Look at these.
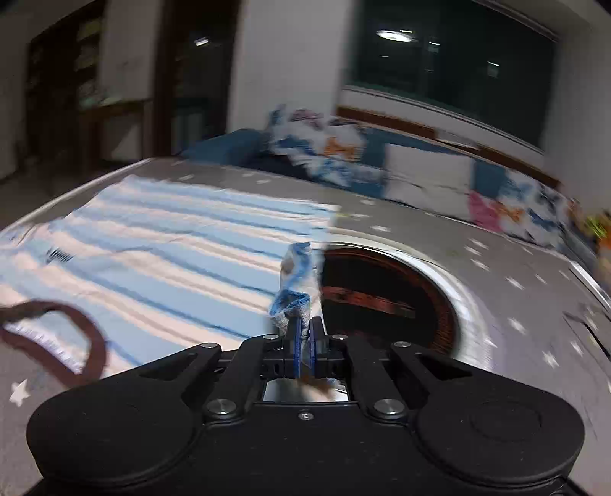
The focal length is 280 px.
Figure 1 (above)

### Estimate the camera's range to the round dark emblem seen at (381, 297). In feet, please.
1.0

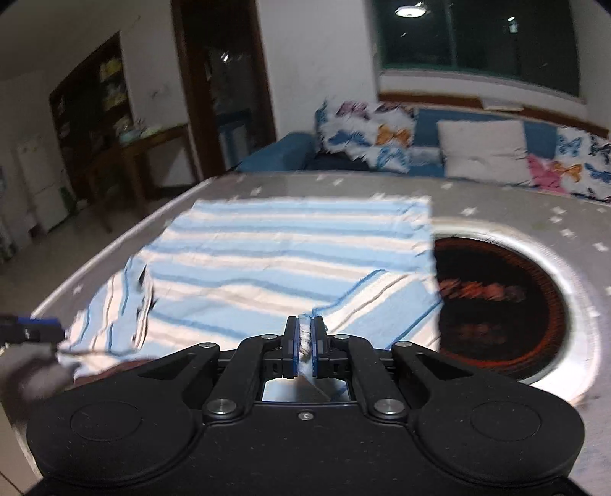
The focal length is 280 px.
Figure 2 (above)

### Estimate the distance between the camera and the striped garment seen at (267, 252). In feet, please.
1.2

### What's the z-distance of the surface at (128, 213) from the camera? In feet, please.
8.5

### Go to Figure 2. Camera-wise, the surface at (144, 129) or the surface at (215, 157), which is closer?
surface at (144, 129)

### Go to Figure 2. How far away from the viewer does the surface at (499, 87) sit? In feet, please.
5.4

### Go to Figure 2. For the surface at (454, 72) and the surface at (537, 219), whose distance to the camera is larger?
surface at (454, 72)

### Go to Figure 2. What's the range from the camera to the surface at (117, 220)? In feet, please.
8.2

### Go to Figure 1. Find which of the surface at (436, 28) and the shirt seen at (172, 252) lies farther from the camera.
surface at (436, 28)

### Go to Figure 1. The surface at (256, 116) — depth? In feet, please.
6.4

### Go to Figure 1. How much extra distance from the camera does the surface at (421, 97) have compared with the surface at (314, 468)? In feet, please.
7.0

